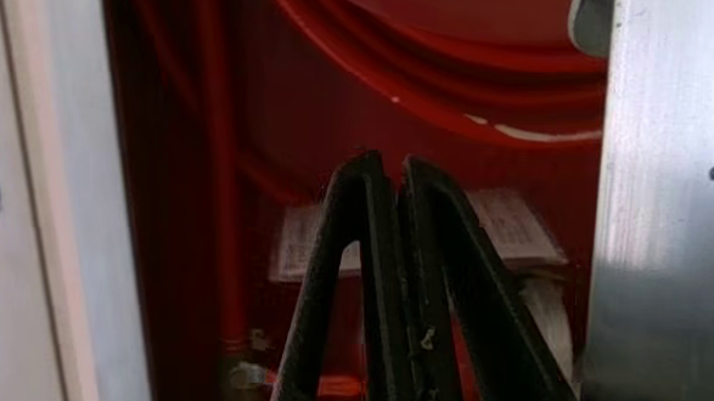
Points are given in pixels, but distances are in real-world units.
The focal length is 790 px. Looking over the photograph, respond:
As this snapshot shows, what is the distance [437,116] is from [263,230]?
8.10 inches

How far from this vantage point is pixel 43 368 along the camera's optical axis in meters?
0.784

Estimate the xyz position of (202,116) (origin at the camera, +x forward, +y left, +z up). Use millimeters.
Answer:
(621, 122, 67)

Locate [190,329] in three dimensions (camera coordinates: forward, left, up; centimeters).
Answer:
(66.3, 14.1, -10.9)

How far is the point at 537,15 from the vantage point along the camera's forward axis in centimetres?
47.9

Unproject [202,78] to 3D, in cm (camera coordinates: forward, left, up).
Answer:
(61.5, 12.1, 9.6)

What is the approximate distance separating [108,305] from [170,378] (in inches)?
6.42

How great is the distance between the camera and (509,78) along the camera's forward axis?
0.559 meters

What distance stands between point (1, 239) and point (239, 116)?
10.71 inches

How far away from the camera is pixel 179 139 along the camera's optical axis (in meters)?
0.613

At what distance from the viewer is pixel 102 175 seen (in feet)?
1.630

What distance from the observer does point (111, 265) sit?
0.515m

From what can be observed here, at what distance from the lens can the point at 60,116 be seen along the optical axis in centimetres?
47.1

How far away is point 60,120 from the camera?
18.59 inches

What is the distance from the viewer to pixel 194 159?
62.6 centimetres

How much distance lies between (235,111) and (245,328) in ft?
0.613

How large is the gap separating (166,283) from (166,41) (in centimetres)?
19.8
